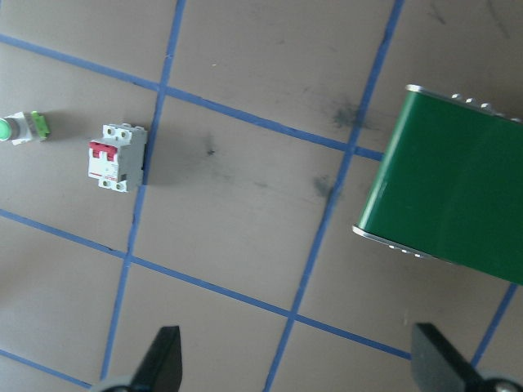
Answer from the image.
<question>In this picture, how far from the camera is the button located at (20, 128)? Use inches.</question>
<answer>18.4 in.</answer>
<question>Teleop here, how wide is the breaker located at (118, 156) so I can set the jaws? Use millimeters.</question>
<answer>70 mm.</answer>
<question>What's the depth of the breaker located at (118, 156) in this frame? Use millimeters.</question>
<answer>432 mm.</answer>
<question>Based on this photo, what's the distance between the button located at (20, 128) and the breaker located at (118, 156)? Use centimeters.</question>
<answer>14.6 cm.</answer>
